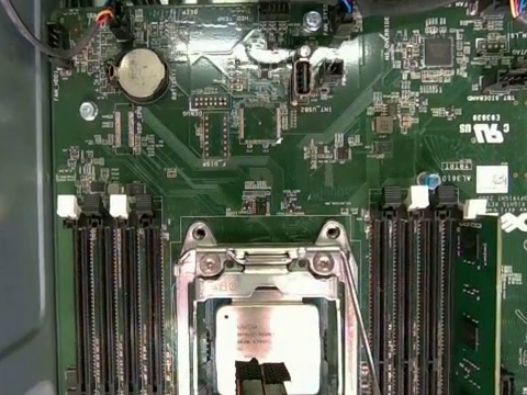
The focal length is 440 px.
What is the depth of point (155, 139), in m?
0.183
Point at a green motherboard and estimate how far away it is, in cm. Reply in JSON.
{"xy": [392, 164], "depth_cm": 18.0}
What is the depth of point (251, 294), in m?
0.178
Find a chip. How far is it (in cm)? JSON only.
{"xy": [438, 54], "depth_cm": 17.8}
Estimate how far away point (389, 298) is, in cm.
18.0
